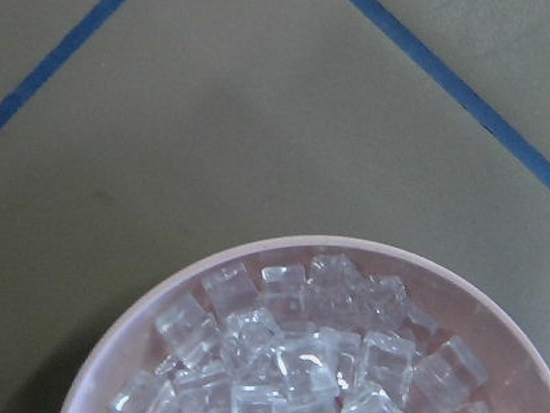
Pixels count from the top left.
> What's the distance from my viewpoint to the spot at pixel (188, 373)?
About 28.9 cm.
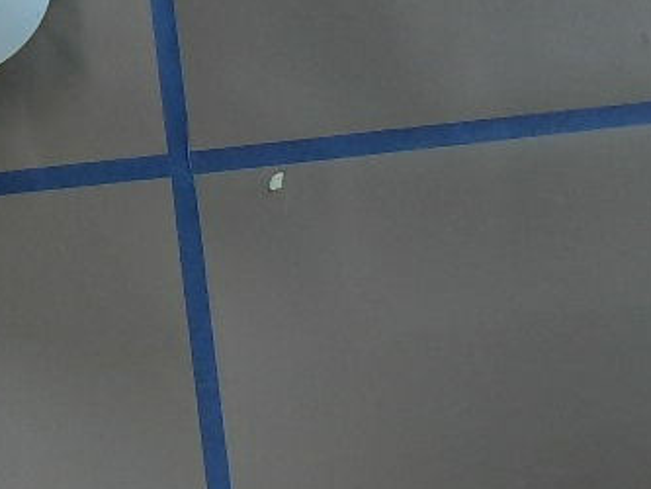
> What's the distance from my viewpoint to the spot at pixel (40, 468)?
About 35.8 cm.
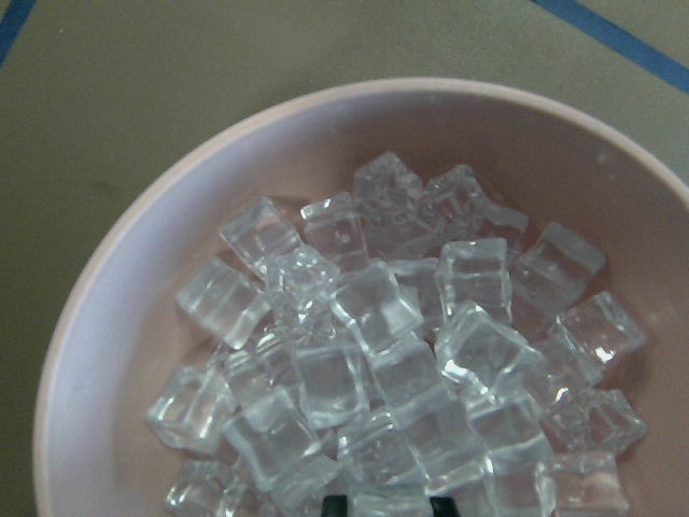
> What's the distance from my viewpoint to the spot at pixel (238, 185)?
About 15.4 cm.
